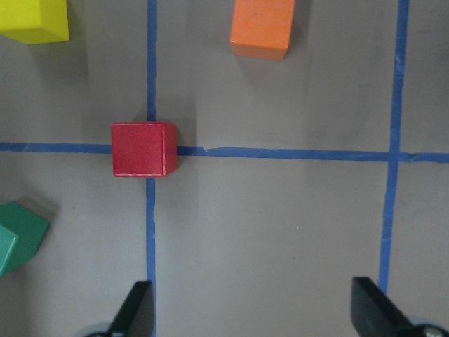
Which word, right or left, makes 'the yellow block near (29,21) is not to the ___ of the gripper' false from the camera's view? left
Suppose the yellow block near (29,21) gets flicked horizontally so it leaves the picture as soon as possible. Does it go right or left? left
Seen from the camera, which direction should I sweep my arm to get from the red block near (144,145) over to the green block near (22,228): right or left? left
Suppose the red block near (144,145) is dragged straight away from the green block near (22,228). Which way does it move in the camera's view, left or right? right
Using top-left origin pixel coordinates, which of the red block near (144,145) or the yellow block near (29,21) has the minimum vertical coordinate? the yellow block
